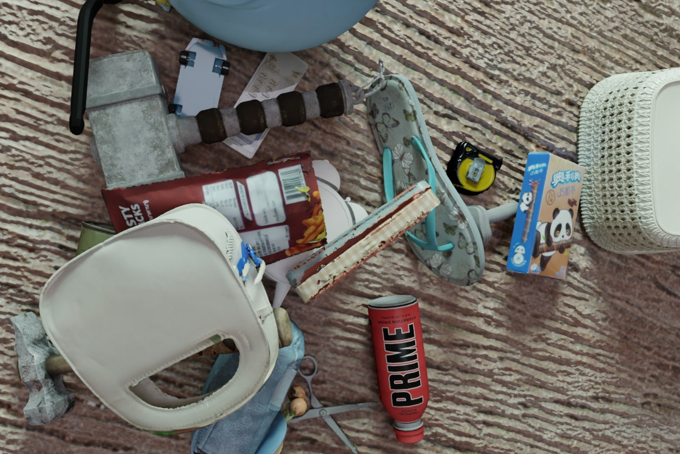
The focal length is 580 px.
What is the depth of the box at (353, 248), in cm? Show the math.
Edge pixels: (295, 289), (431, 190)
Physical size ≈ 18.1 cm
Size in pixels = √((431 - 295)² + (289 - 190)²) = 168 px
Distance = focal length · physical size / size in pixels = 580 · 18.1 / 168 = 62.5 cm
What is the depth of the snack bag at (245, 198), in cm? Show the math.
Edge pixels: (116, 232), (320, 193)
Physical size ≈ 21.1 cm
Size in pixels = √((320 - 116)² + (232 - 193)²) = 208 px
Distance = focal length · physical size / size in pixels = 580 · 21.1 / 208 = 58.8 cm
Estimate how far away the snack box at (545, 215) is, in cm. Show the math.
Edge pixels: (556, 155), (534, 274)
Physical size ≈ 15.5 cm
Size in pixels = √((556 - 534)² + (274 - 155)²) = 121 px
Distance = focal length · physical size / size in pixels = 580 · 15.5 / 121 = 74.3 cm
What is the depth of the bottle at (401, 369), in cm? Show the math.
Edge pixels: (390, 295), (411, 444)
Physical size ≈ 18.5 cm
Size in pixels = √((411 - 390)² + (444 - 295)²) = 150 px
Distance = focal length · physical size / size in pixels = 580 · 18.5 / 150 = 71.5 cm
